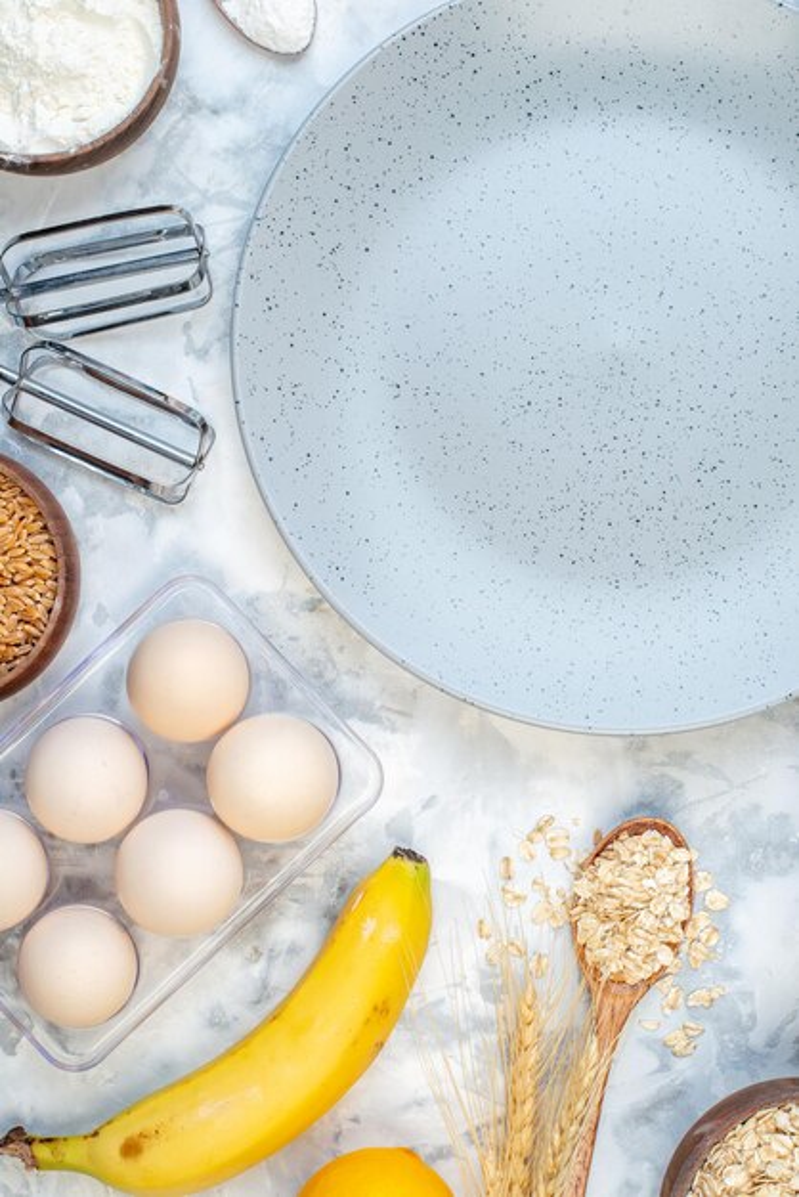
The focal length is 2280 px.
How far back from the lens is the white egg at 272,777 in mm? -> 762
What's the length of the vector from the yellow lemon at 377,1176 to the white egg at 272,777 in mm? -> 142
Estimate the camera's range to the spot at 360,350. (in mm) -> 802
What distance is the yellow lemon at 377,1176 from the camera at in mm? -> 775
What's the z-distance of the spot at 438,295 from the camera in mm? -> 798
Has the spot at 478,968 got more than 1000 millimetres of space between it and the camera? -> Nope
